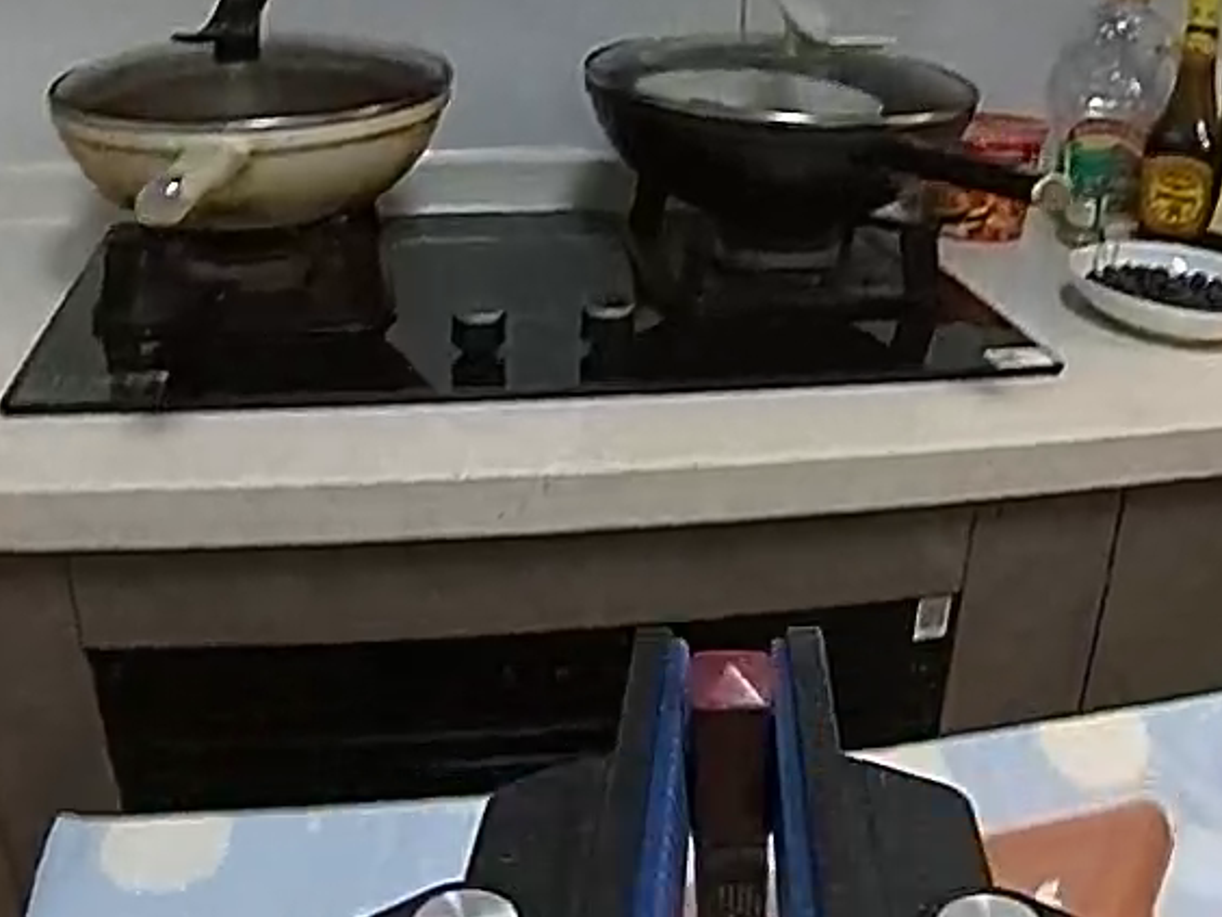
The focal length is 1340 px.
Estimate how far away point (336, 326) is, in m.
0.961
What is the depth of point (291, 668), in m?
0.803
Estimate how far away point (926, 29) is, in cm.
138.4
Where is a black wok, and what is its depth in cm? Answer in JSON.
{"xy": [778, 137], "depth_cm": 97.8}
